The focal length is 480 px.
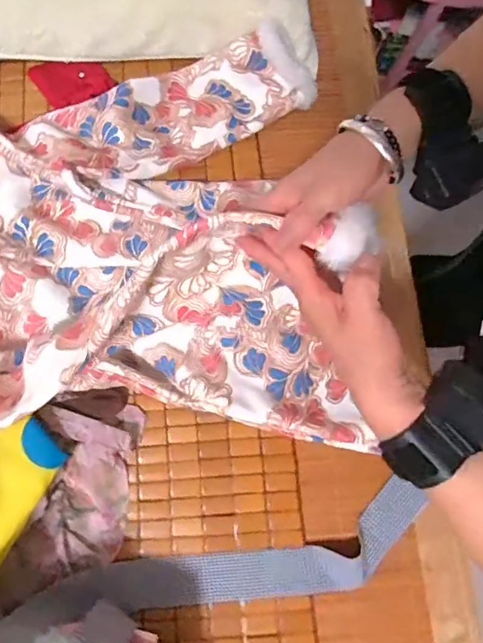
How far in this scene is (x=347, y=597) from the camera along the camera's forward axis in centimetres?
57.6

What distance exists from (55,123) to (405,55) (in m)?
0.753

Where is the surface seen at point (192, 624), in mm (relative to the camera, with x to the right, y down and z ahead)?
(-56, 306, 547)

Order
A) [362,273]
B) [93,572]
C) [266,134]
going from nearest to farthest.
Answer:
[362,273]
[93,572]
[266,134]

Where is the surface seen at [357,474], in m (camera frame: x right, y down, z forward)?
(0.125, 0.167, 0.602)

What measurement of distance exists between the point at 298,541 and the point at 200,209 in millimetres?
382

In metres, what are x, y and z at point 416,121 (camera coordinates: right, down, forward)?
(0.122, -0.144, 0.345)

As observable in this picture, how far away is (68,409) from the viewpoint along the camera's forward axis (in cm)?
54.3

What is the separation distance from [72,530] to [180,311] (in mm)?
272

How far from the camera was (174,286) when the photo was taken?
0.444 m

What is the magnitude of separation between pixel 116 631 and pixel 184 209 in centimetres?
44.7

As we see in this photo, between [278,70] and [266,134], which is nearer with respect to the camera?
[278,70]

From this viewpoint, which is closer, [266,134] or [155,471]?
[155,471]

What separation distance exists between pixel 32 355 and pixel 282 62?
45.6 centimetres

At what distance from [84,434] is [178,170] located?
33.6 cm

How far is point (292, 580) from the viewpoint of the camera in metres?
0.563

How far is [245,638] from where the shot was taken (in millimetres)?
558

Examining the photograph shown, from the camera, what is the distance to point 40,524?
0.534 metres

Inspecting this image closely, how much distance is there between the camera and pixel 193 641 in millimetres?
546

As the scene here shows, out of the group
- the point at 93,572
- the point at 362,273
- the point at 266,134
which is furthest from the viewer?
the point at 266,134

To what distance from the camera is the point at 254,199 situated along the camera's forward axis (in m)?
0.575

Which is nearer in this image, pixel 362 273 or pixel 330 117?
pixel 362 273

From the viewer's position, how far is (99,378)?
1.749ft
